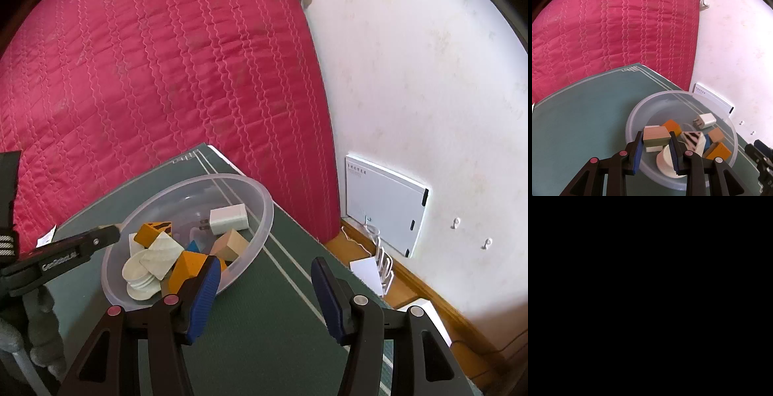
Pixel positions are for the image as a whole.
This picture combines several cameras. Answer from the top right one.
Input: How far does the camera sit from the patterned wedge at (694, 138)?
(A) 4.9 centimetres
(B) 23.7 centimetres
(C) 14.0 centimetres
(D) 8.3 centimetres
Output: (C)
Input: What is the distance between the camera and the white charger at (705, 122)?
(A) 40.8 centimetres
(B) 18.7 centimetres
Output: (B)
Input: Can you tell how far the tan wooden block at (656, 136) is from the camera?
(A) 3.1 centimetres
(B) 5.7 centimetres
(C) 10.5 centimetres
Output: (C)
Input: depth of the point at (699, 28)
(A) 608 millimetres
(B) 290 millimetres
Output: (A)
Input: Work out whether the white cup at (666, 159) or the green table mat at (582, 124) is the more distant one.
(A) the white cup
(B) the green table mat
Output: (B)
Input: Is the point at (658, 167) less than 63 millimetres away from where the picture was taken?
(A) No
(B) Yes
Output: (A)
